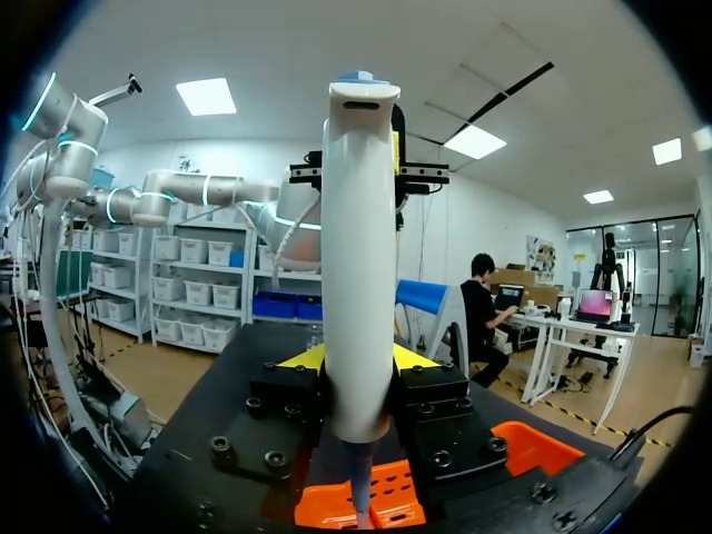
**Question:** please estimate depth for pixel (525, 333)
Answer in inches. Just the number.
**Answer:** 108.4

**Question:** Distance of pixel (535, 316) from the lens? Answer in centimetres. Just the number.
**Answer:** 148.1

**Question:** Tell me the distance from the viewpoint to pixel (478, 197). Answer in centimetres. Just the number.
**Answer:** 339.8

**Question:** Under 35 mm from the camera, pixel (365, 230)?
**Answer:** No

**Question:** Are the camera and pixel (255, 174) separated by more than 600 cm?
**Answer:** No

